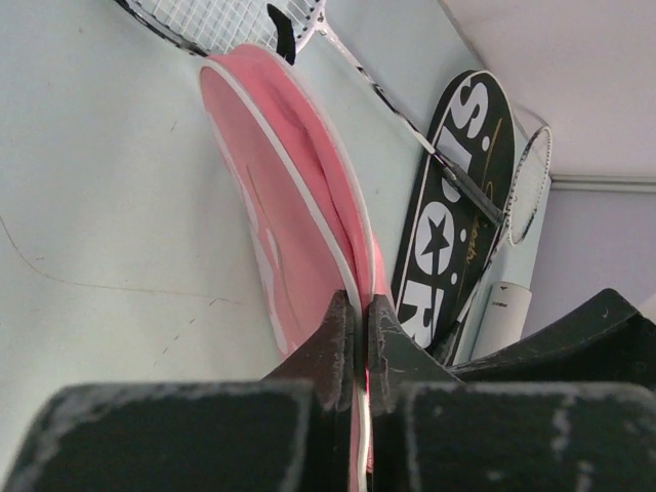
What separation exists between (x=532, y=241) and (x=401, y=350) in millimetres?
873

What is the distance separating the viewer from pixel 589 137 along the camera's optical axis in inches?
29.97

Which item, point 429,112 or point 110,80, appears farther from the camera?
point 429,112

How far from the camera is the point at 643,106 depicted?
2.038 feet

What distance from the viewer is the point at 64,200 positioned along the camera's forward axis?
26.0 centimetres

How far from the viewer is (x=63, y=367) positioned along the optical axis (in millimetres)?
270

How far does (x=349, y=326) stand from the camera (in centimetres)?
10.8

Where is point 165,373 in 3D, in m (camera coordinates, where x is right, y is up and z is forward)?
(-0.112, -0.089, 0.317)

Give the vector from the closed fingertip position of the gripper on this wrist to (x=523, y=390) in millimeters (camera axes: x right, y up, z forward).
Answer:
(3, 7, -116)

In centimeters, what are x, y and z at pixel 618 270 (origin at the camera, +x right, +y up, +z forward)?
(60.2, -5.0, 85.3)

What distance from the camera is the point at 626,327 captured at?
0.194m

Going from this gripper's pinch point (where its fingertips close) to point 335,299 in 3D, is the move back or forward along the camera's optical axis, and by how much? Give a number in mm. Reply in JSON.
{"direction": "back", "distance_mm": 18}

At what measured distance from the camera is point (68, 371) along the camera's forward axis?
10.71 inches

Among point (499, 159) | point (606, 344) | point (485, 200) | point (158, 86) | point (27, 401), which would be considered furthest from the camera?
point (499, 159)

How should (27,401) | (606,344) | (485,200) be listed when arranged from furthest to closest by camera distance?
(485,200)
(27,401)
(606,344)

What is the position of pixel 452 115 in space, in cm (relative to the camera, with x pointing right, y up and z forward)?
(15.6, 16.3, 53.6)

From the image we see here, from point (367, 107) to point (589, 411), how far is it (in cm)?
43.7

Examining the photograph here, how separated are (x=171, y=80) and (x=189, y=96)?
1.4 cm

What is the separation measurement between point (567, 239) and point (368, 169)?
2.268ft

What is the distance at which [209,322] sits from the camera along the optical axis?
33.8 cm

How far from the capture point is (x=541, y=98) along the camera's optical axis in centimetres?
68.8

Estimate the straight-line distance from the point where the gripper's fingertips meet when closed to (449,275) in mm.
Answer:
468

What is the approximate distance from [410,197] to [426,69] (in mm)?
153

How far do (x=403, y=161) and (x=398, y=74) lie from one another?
0.094 meters

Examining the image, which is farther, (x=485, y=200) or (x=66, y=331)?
(x=485, y=200)

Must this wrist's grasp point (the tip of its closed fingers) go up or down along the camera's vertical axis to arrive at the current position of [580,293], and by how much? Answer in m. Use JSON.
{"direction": "down", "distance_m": 0.084}

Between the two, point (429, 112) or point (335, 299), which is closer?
point (335, 299)
